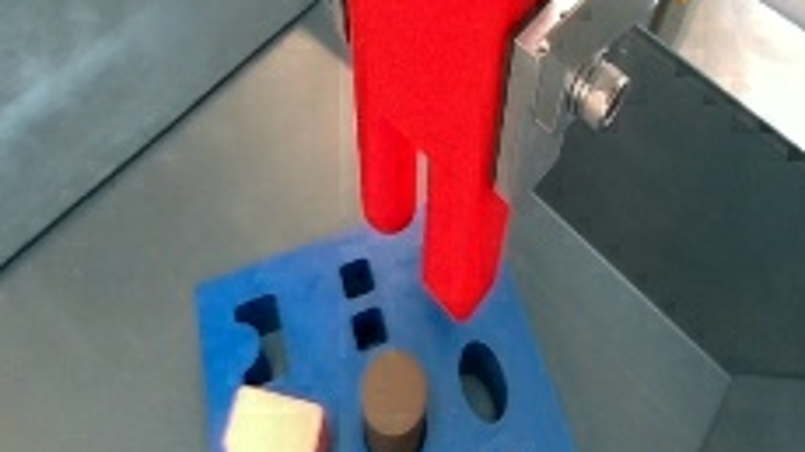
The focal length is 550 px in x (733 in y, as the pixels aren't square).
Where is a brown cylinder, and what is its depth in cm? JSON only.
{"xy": [393, 387], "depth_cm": 32.8}
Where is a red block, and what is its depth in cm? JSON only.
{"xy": [425, 78], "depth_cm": 13.1}
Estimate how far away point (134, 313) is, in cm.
45.0
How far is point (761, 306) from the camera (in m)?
0.40
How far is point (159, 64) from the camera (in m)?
0.52
